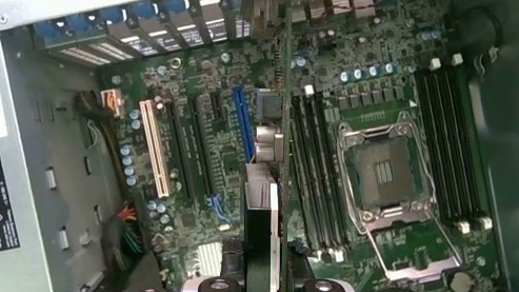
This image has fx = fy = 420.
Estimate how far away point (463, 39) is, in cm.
36.5
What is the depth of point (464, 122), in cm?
37.2
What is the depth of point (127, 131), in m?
0.372
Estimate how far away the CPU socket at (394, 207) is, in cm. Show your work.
Actual size: about 13.1 cm
Opposite edges: (369, 129), (419, 280)
Size in pixels = sqrt((419 - 369)^2 + (280 - 129)^2) = 159 px
Depth = focal length * actual size / size in pixels = 420 * 13.1 / 159 = 34.6 cm
